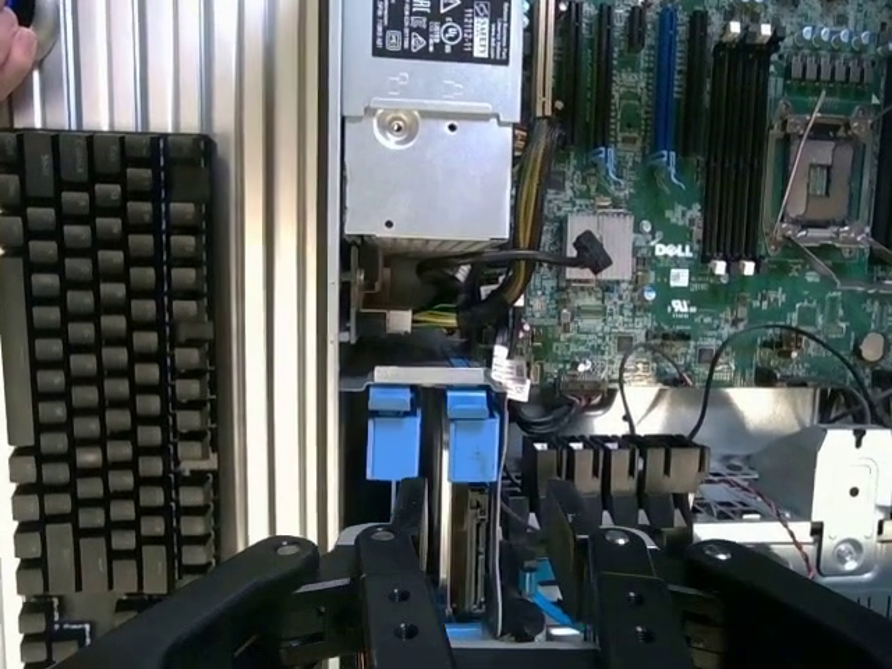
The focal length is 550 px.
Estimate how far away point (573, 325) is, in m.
0.37
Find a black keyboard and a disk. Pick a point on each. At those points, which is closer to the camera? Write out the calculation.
Black keyboard: pixel (105, 377), depth ≈ 33.1 cm
Disk: pixel (471, 538), depth ≈ 23.6 cm
Depths: 23.6 < 33.1
Closer to the camera: disk
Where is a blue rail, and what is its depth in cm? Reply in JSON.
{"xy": [474, 435], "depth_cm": 22.4}
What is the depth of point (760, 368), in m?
0.38
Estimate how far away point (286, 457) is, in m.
0.37
